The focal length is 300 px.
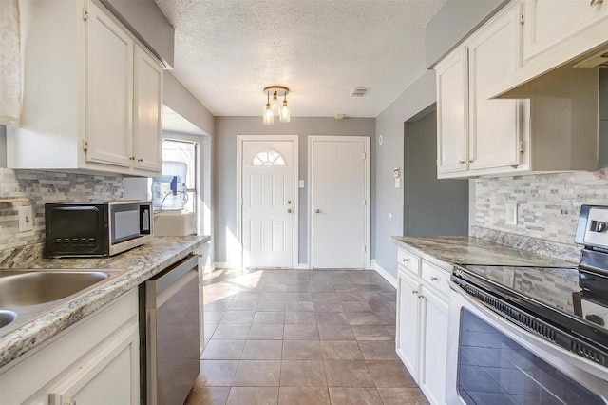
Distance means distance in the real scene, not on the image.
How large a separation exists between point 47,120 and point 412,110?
10.4 ft

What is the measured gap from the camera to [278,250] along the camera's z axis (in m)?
4.75

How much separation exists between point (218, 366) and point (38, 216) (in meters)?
1.45

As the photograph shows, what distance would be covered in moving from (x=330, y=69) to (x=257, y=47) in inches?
30.8

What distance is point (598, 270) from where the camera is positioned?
122cm

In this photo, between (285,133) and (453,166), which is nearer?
(453,166)

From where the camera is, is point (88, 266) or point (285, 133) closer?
point (88, 266)

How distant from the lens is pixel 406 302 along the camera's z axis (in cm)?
197

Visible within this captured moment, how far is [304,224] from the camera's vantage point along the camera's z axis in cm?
474

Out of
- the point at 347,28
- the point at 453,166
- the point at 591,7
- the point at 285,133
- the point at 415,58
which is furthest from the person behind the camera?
the point at 285,133

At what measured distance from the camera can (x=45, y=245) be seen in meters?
1.44

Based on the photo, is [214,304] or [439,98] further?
[214,304]

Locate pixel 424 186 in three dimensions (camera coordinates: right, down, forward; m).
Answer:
(1.46, -0.19, 3.67)

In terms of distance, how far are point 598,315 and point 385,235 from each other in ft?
11.7

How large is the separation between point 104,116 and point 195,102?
2.48 metres

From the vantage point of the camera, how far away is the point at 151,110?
6.40 ft

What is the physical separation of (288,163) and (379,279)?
218 cm

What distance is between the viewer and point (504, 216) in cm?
189

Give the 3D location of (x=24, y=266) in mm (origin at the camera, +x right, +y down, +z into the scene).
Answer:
(-1218, 279, 1312)

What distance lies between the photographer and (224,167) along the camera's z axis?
15.5 feet

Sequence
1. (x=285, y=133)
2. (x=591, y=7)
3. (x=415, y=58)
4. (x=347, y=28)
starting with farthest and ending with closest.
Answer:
(x=285, y=133) > (x=415, y=58) > (x=347, y=28) > (x=591, y=7)

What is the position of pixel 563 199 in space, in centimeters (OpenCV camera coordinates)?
(127, -2, 147)

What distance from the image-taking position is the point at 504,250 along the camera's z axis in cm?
167
